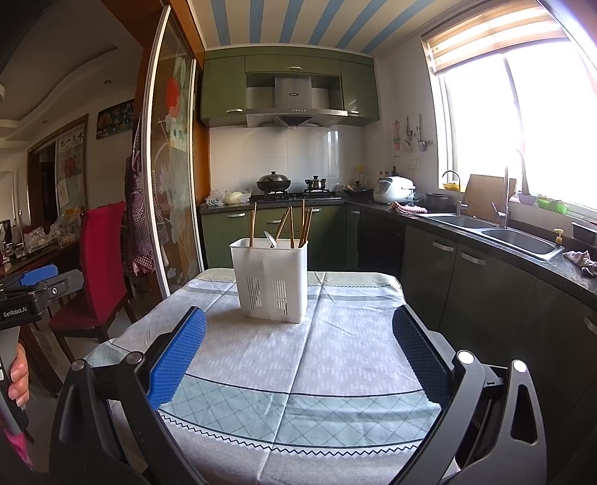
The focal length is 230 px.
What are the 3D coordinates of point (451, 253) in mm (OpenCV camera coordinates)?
(653, 30, 811)

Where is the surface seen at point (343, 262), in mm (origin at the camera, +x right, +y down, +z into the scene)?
(446, 155, 2142)

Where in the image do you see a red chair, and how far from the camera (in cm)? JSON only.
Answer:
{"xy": [101, 261], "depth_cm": 83.9}

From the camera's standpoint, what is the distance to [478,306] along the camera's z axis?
65.5 cm

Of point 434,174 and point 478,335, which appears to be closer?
point 478,335

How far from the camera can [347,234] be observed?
6.565 ft

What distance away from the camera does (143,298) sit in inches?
73.35

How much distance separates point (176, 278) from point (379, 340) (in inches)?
47.64

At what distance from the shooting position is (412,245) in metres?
1.101

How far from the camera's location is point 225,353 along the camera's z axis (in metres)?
0.353

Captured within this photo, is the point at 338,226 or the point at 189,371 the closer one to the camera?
the point at 189,371

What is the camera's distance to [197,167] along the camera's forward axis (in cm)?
183.2

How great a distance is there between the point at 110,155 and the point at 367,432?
3166 mm

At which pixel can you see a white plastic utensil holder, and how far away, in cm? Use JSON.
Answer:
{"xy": [271, 280], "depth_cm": 41.9}

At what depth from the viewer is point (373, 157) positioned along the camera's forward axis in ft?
7.351

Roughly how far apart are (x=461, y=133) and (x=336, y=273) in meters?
1.551

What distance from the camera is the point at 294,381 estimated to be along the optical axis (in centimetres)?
29.4

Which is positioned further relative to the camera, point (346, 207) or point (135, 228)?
point (346, 207)

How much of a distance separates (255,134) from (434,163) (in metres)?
1.737

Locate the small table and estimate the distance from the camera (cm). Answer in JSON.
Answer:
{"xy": [299, 373], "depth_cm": 31.0}

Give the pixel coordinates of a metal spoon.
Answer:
(271, 239)
